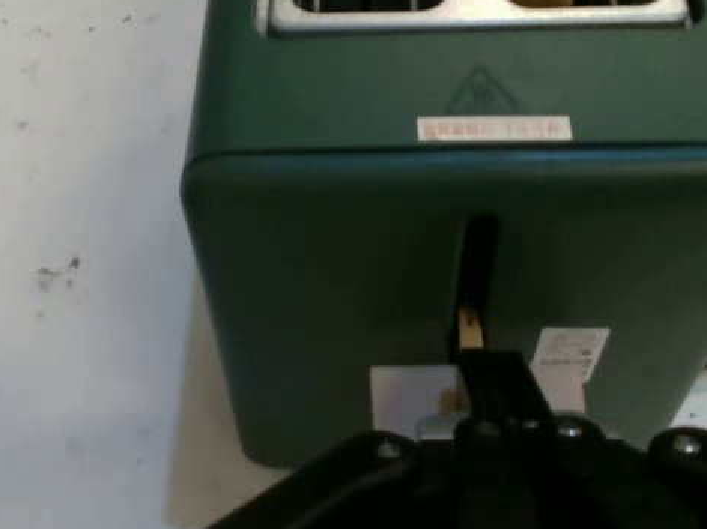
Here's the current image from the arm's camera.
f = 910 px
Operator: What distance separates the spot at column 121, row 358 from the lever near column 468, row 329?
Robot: 16.5 centimetres
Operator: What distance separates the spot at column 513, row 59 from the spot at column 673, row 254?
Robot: 5.4 centimetres
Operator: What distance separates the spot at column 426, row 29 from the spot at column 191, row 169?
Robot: 6.0 centimetres
